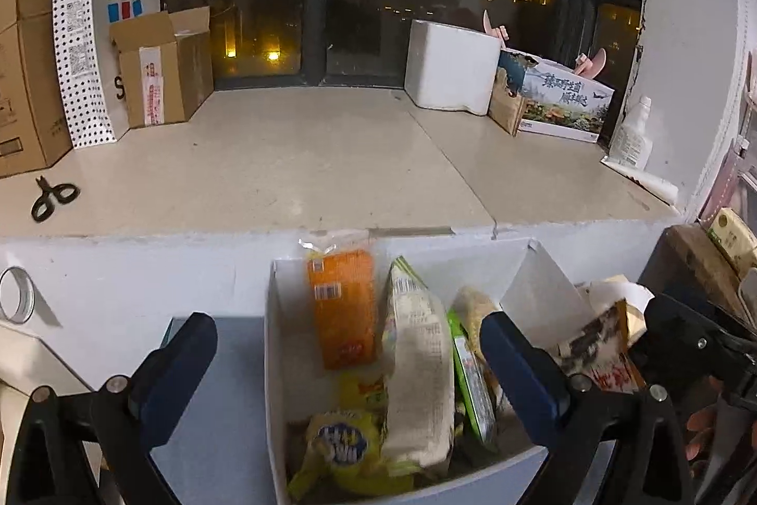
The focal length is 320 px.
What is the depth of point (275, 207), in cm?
31.9
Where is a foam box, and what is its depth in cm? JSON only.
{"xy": [449, 66], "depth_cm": 55.8}
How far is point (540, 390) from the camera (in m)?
0.064
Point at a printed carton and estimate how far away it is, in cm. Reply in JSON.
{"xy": [562, 97], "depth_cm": 53.8}
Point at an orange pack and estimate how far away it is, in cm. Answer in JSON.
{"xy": [342, 309], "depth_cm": 27.7}
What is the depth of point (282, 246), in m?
0.291
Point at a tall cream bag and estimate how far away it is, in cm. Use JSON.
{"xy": [416, 378], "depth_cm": 21.4}
